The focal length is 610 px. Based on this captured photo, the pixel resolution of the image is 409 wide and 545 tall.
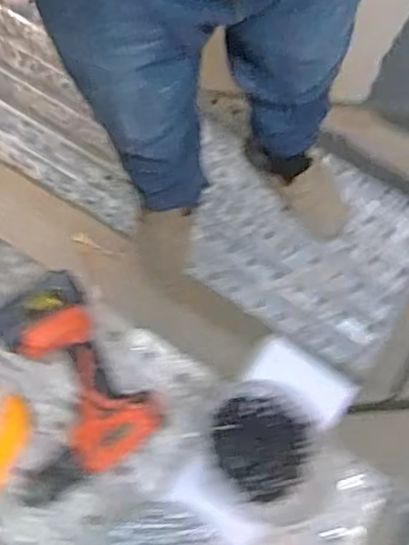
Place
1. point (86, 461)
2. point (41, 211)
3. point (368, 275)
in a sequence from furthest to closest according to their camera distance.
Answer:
point (41, 211)
point (368, 275)
point (86, 461)

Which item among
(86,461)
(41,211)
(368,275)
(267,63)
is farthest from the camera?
(41,211)

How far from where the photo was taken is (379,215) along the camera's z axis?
1295 millimetres

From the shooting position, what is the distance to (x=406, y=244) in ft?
4.253

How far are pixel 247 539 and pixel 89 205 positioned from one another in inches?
31.95

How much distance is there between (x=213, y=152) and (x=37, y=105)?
418 mm

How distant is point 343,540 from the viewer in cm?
75.4

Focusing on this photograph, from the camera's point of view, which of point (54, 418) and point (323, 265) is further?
point (323, 265)

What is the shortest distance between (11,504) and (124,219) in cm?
68.6

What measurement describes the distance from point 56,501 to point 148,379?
190mm

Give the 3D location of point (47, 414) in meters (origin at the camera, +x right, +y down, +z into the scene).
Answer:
(-0.206, 0.186, 0.788)

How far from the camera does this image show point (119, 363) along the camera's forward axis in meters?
0.797

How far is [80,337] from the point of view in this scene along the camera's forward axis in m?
0.771

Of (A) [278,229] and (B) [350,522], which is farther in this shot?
(A) [278,229]

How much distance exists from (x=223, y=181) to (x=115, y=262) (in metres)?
1.405

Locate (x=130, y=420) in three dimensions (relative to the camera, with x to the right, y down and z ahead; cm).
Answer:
(-9.0, 18.1, 74.1)

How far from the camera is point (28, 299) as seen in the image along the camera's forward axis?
736 millimetres

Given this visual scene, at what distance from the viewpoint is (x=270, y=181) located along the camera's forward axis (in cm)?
131.8

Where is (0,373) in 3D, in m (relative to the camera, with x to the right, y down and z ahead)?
(-0.268, 0.132, 0.787)

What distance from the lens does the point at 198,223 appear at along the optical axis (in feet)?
4.184

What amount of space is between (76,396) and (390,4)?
3.225ft

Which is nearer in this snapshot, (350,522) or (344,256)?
(350,522)

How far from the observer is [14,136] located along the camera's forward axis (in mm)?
1337
